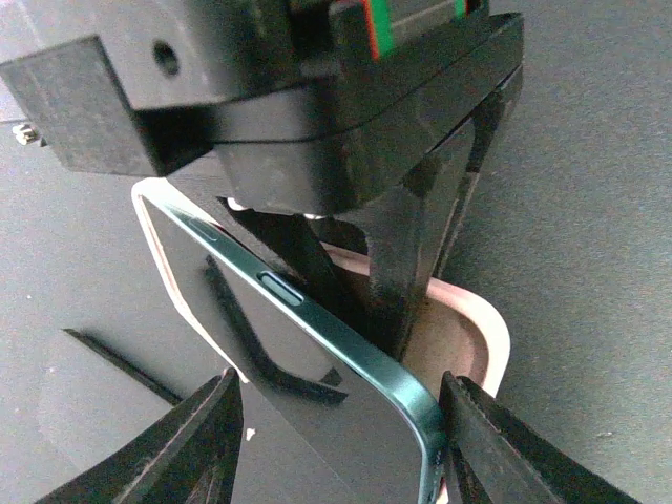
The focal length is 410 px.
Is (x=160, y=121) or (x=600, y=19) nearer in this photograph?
(x=160, y=121)

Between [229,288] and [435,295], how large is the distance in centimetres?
5.8

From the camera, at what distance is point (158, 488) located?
62mm

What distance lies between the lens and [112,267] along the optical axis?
25.2cm

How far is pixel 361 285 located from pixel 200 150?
0.235 feet

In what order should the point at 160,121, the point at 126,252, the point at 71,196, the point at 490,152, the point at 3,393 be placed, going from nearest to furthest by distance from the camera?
the point at 160,121 < the point at 490,152 < the point at 126,252 < the point at 71,196 < the point at 3,393

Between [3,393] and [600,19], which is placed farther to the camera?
[3,393]

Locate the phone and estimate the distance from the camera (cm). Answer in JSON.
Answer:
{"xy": [314, 357], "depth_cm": 9.5}

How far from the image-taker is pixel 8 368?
32.1 cm

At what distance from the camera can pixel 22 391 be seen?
0.305 m

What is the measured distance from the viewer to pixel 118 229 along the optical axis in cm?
25.3

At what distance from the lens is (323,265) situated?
109mm

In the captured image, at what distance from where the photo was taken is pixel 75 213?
0.284m

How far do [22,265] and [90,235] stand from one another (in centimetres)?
10.4

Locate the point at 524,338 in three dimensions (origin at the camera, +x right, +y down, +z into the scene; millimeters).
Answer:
(58, 26, 126)

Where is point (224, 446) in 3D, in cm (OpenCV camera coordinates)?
(-2.4, 4.1, 8.8)

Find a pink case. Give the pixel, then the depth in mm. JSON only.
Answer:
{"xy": [479, 336], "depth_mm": 96}

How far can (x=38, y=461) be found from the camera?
0.282 meters

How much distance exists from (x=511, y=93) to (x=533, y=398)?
9.0 cm
